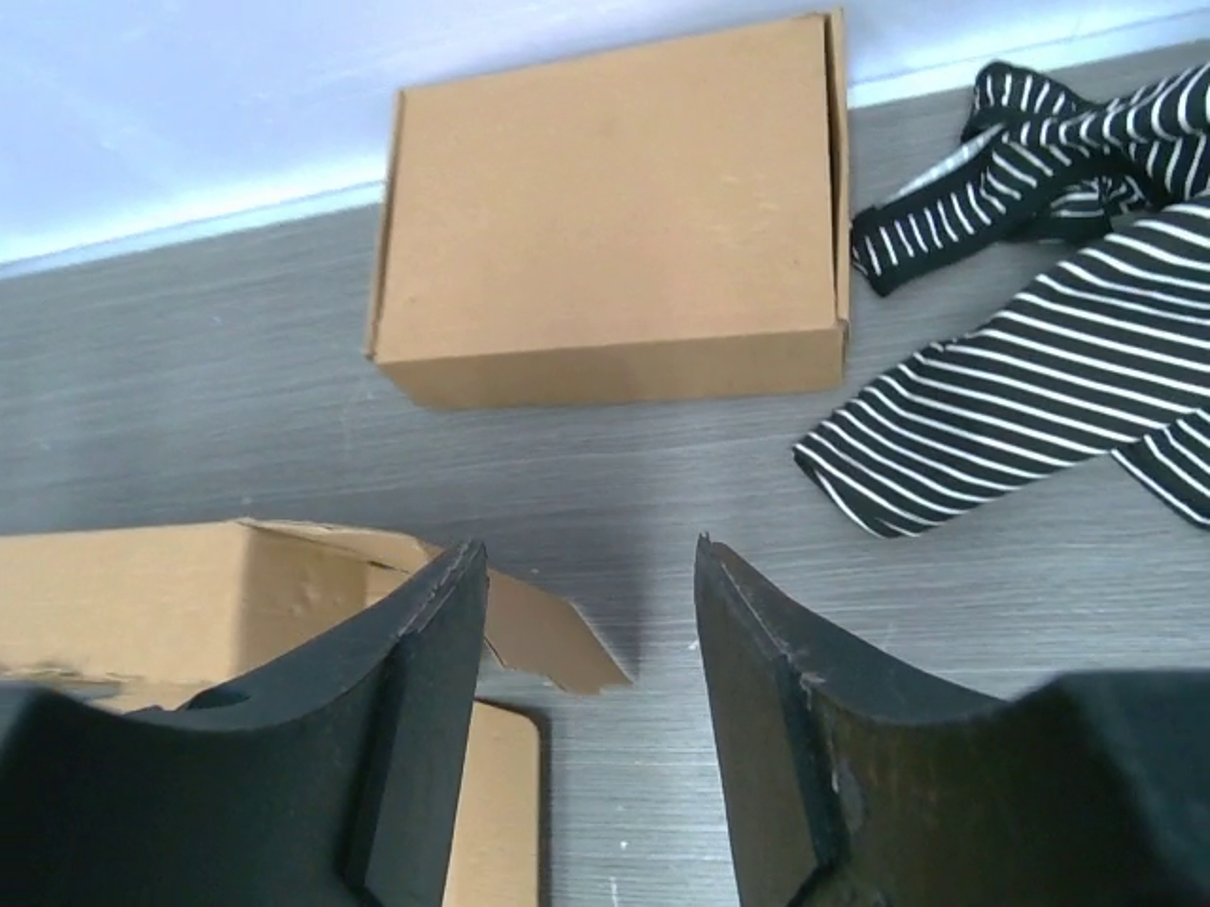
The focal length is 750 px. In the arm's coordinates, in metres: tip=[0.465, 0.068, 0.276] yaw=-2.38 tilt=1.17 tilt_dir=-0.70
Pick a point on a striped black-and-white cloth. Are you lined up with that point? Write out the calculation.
Striped black-and-white cloth: at (1059, 397)
Going straight down, the gripper lands at: (719, 627)
Gap right in the picture ≈ 0.161 m
Gap up in the picture ≈ 0.094 m
Picture right, in the arm's axes = (cos(yaw), sin(yaw)) = (cos(-2.38), sin(-2.38)) = (-0.724, -0.690)
Picture up, in the arm's axes = (-sin(yaw), cos(yaw)) = (0.690, -0.724)
Move = gap right * picture right + gap up * picture up = 0.161 * (-0.724, -0.690) + 0.094 * (0.690, -0.724) = (-0.052, -0.179) m
Target = tip + move = (0.465, 0.068) + (-0.052, -0.179) = (0.413, -0.111) m
Distance to move = sqrt((-0.052)^2 + (-0.179)^2) = 0.186 m
Lined up (within 0.02 m)? 0.186 >= 0.02, so no
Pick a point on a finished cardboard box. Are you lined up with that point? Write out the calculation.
Finished cardboard box: at (605, 189)
Going straight down, the gripper lands at: (719, 627)
Gap right in the picture ≈ -0.044 m
Gap up in the picture ≈ 0.230 m
Picture right, in the arm's axes = (cos(yaw), sin(yaw)) = (cos(-2.38), sin(-2.38)) = (-0.724, -0.690)
Picture up, in the arm's axes = (-sin(yaw), cos(yaw)) = (0.690, -0.724)
Move = gap right * picture right + gap up * picture up = -0.044 * (-0.724, -0.690) + 0.230 * (0.690, -0.724) = (0.191, -0.136) m
Target = tip + move = (0.465, 0.068) + (0.191, -0.136) = (0.656, -0.068) m
Distance to move = sqrt(0.191^2 + (-0.136)^2) = 0.234 m
Lined up (within 0.02 m)? 0.234 >= 0.02, so no
